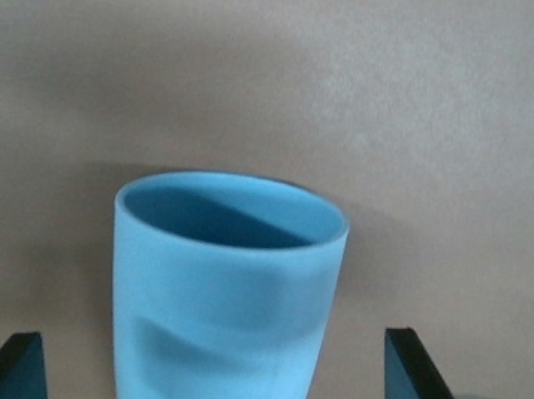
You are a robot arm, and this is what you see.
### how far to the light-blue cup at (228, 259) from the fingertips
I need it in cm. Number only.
2.3

